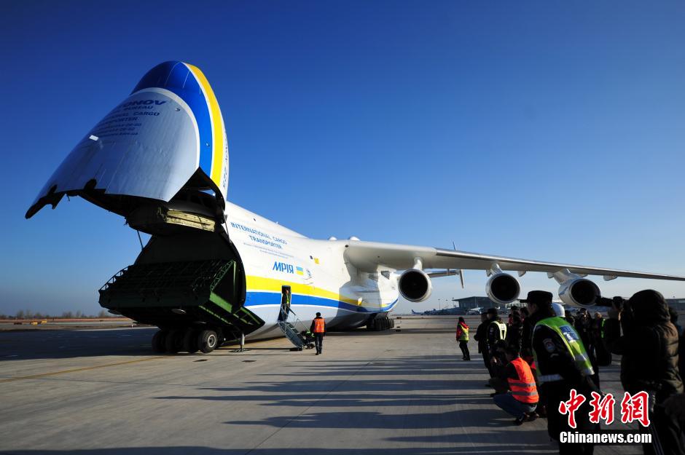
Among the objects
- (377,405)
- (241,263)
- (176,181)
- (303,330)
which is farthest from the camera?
(303,330)

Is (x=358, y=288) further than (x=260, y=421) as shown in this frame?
Yes

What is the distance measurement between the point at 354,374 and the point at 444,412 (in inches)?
116

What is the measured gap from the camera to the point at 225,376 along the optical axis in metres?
7.29

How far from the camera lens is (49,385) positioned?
6.54 meters

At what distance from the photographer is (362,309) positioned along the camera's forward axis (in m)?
19.6

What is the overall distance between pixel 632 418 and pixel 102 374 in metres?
8.07

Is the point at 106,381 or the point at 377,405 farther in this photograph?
the point at 106,381

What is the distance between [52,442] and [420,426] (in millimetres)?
3369

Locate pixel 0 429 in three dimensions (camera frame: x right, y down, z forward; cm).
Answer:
(-335, 198, 408)

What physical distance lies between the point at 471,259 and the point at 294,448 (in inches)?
587

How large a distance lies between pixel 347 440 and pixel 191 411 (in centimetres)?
206

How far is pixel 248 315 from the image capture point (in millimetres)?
11234

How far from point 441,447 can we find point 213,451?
1888 mm

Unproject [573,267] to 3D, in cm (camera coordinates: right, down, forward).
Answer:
(891, 155, 1609)

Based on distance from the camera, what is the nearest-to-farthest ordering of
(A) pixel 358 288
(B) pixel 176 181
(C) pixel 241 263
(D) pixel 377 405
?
(D) pixel 377 405, (B) pixel 176 181, (C) pixel 241 263, (A) pixel 358 288

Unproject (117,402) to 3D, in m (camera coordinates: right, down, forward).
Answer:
(-2.83, 2.21, 5.25)

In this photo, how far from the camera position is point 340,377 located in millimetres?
7129

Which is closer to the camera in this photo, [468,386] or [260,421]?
[260,421]

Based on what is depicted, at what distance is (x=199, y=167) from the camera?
27.0 ft

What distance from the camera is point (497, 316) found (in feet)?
21.2

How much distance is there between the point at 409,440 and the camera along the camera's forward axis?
3.70 m

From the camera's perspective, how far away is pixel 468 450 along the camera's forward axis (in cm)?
346
